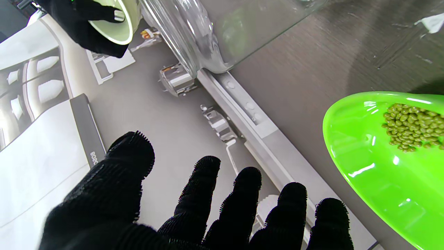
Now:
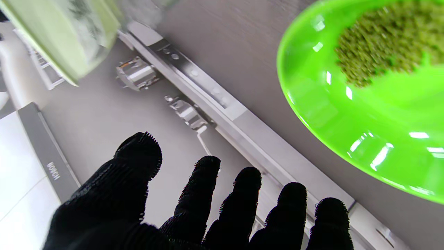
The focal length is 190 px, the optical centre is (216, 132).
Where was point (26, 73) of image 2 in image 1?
[81, 65]
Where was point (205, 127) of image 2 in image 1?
[234, 140]
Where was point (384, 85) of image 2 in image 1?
[429, 156]
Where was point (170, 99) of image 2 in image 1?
[205, 108]
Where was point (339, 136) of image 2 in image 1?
[373, 190]
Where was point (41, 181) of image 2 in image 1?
[84, 167]
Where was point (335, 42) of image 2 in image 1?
[386, 110]
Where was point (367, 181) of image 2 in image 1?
hidden
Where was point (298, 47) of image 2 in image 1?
[349, 110]
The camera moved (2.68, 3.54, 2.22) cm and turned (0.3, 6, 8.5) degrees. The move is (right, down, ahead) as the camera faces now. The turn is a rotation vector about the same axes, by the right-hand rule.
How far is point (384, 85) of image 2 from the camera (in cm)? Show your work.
Same point in image 1: (429, 156)
Lens distortion: too large to triangulate
Estimated depth ≈ 16.3 cm
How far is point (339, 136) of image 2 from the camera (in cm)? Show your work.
Same point in image 1: (373, 190)
Lens distortion: small
Without the rotation = (373, 190) rotated by (-0.3, -6, -8.5) degrees = (348, 166)
Shift in y = 166 − 136 = 30 px
Pixels from centre = 166 − 132 = 34 px
Depth = (focal length × move down − pixels from centre × move ahead) ÷ shift = (190 × 3.54 − 34 × 2.22) ÷ 30 = (672.6 − 75.48) ÷ 30 = 597.12 ÷ 30 = 19.9 cm
